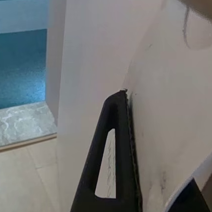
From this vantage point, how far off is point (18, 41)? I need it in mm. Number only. 1872
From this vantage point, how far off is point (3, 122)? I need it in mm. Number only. 1363
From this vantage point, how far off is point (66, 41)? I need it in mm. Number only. 987
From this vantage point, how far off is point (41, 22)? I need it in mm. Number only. 2072
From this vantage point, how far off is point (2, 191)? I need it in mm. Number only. 1129
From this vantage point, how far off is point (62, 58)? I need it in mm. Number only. 1115
